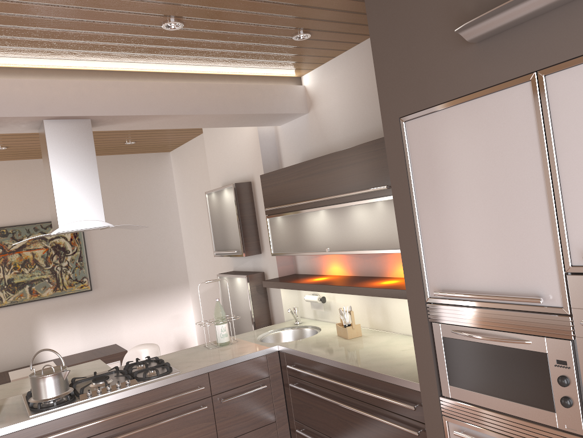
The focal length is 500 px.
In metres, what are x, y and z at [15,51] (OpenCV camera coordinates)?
(-1.35, -0.82, 2.47)

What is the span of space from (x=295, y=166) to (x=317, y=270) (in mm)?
883

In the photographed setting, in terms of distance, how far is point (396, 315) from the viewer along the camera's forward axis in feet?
10.2

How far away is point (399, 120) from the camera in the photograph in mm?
2077

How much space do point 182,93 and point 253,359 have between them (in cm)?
171

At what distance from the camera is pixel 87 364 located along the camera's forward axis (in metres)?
4.12

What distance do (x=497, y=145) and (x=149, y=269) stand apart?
484cm

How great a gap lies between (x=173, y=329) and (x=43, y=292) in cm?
149

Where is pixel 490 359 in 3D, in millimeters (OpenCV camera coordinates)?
(726, 510, 1842)

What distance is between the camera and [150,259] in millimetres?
5880

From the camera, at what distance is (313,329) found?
3635 millimetres

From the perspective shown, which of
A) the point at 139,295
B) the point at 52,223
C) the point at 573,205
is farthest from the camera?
the point at 139,295

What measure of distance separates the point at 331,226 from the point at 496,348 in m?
1.39

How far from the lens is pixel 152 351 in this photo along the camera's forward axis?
409 centimetres

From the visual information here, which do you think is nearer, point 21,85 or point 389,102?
point 389,102

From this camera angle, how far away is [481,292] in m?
1.85

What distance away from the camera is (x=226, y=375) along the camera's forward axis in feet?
10.0

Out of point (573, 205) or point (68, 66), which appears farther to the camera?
point (68, 66)

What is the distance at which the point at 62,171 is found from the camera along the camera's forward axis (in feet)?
9.18

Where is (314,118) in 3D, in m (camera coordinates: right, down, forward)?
(0.16, -0.71, 3.57)

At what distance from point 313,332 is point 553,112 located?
2.47 meters

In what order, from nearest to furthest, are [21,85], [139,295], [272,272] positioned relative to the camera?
[21,85]
[272,272]
[139,295]

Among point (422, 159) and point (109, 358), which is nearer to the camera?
point (422, 159)
